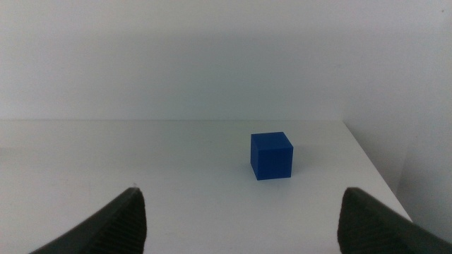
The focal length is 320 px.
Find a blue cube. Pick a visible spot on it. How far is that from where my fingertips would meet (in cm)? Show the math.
Where the fingertips would meet: at (241, 214), depth ≈ 11.9 cm
Blue cube: at (272, 147), depth ≈ 43.8 cm
Ahead = object depth - fingertip depth = 43.8 - 11.9 = 31.9 cm
Right of the fingertips ≈ 6.3 cm
Down from the fingertips ≈ -0.6 cm
Distance = √(ahead² + right² + down²) = √(31.9² + 6.3² + (-0.6)²) = 32.5 cm
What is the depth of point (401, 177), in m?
0.668
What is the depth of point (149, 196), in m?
0.429
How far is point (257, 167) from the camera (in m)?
0.449
